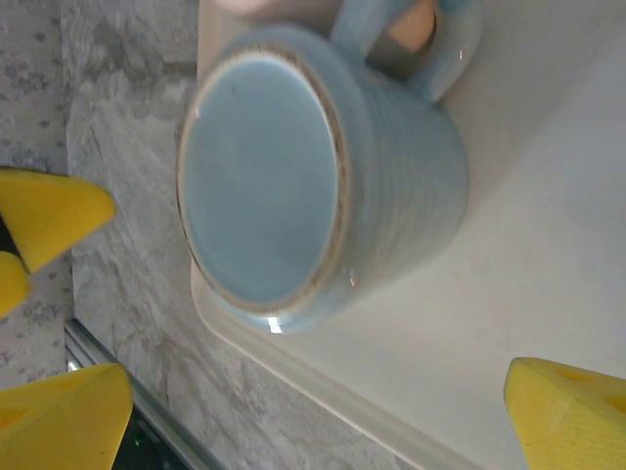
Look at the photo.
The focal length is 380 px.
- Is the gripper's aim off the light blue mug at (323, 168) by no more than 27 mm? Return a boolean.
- False
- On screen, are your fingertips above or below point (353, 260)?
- Below
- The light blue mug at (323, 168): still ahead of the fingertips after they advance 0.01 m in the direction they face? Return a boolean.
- True
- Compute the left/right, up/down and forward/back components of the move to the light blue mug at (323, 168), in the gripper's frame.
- Right by 2 mm, up by 43 mm and forward by 34 mm
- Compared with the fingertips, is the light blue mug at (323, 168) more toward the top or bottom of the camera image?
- Top
